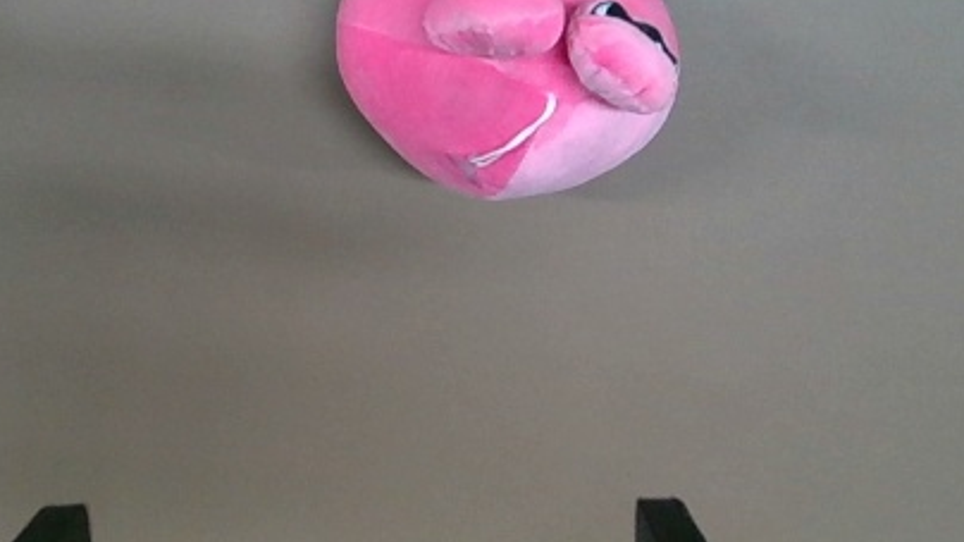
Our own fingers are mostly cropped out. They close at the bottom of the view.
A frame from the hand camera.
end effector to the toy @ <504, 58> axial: 27.5 cm.
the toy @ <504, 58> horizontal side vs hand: Right.
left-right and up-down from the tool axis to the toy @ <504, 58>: Right by 5.0 cm, up by 8.6 cm.
